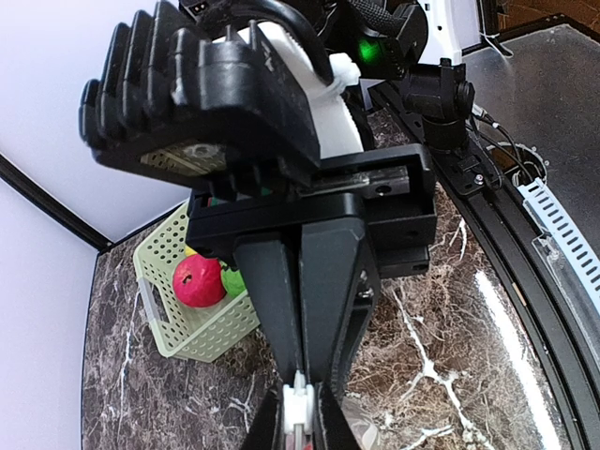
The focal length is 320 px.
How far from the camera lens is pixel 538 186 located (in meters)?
0.33

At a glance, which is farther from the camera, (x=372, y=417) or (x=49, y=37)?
(x=49, y=37)

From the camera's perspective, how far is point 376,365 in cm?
31.8

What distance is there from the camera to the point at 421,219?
0.381 feet

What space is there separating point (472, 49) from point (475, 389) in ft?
2.02

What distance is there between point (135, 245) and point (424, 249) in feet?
2.06

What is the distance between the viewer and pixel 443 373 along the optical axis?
28.1 cm

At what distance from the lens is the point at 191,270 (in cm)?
41.5

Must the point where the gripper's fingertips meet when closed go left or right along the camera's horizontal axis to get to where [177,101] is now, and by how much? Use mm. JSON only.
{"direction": "left", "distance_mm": 18}

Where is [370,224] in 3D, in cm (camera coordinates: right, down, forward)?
(3.0, -0.1, 12.0)

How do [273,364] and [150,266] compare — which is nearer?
[273,364]

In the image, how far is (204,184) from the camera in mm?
74

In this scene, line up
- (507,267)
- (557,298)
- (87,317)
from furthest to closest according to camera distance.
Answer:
(87,317) → (507,267) → (557,298)

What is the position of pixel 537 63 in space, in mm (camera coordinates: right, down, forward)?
(464, -308, 429)

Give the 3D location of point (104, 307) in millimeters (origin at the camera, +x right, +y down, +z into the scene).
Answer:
(-382, 166, 563)

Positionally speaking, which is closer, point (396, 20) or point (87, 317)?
point (396, 20)

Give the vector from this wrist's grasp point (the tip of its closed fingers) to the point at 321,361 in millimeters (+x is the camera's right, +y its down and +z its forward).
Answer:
(7, -11, 4)

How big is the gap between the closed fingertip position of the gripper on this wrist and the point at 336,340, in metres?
0.02

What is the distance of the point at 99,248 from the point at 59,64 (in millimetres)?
474

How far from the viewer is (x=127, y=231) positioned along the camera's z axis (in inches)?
29.48

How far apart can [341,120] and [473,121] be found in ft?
1.30

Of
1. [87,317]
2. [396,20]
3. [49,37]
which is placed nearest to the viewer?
[396,20]

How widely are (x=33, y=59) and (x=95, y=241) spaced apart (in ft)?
1.53

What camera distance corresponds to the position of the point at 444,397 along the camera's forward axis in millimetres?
268

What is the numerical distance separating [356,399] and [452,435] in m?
0.11

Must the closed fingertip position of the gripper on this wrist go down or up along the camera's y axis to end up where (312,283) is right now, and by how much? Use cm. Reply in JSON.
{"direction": "up", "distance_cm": 3.6}

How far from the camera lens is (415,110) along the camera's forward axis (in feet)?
1.16
